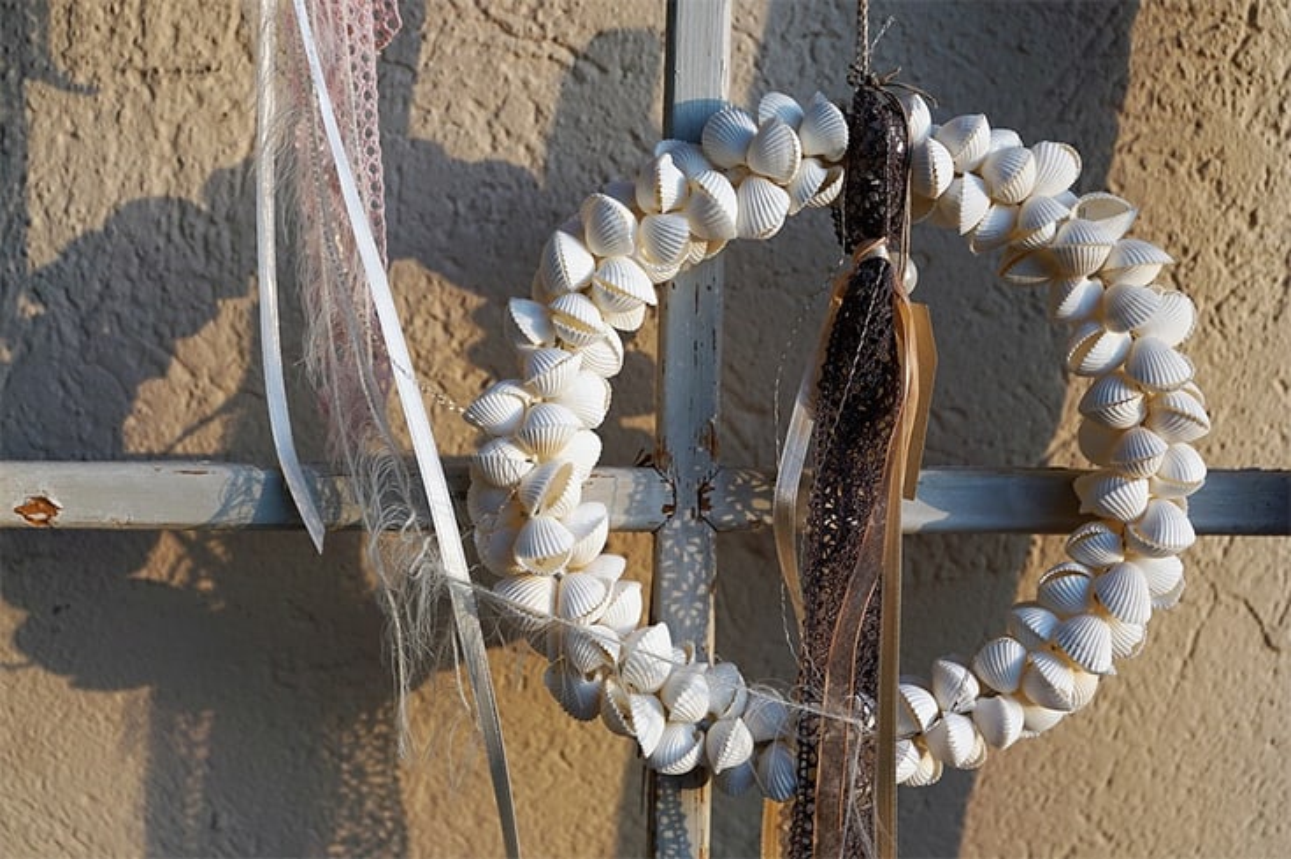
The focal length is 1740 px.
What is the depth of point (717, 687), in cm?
69.3
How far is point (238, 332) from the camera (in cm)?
79.4
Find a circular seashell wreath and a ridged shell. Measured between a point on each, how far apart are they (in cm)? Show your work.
Circular seashell wreath: at (756, 204), depth ≈ 68.1 cm
Ridged shell: at (1112, 496), depth ≈ 69.9 cm
Offset across the image ≈ 18.5 cm
Depth offset = 69.9 − 68.1 = 1.8 cm
Total distance = √(offset across the image² + depth offset²) = √(18.5² + 1.8²) = 18.6 cm
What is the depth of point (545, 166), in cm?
78.5
